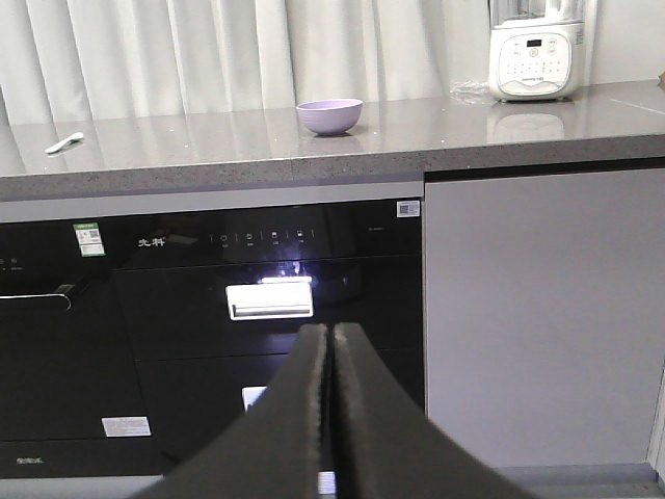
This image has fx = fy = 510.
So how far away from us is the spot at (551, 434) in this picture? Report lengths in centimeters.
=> Roughly 108 cm from the viewpoint.
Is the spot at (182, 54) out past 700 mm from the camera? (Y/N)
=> Y
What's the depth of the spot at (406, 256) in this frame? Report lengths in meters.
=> 0.95 m or so.
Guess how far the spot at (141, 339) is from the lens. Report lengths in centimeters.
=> Looks like 104 cm.
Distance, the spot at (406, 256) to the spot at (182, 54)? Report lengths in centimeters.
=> Approximately 89 cm.
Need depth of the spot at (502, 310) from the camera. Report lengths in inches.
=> 38 in from the camera.
